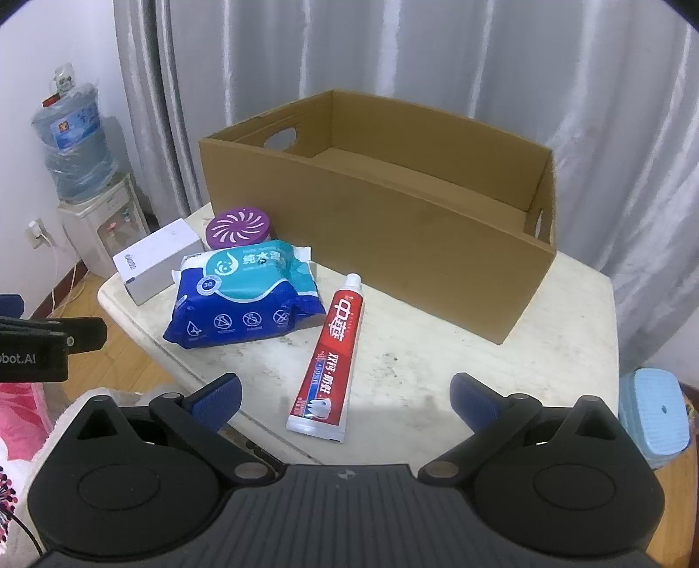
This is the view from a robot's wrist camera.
Q: How long would a straight line from the small cream table at (x=459, y=363) to the air freshener at (x=238, y=227) be?
A) 36.3 cm
B) 24.9 cm
A: B
Q: Distance of the spot at pixel (x=558, y=64) from the lens?
A) 34.5 cm
B) 73.7 cm
C) 16.2 cm
D) 7.6 cm
A: A
Q: Who's farther from the camera here, the air freshener at (x=238, y=227) or the toothpaste at (x=330, y=363)?
A) the toothpaste
B) the air freshener
A: B
Q: Find out if the small cream table at (x=459, y=363) is farther than 10 cm from the camera
A) No
B) Yes
A: B
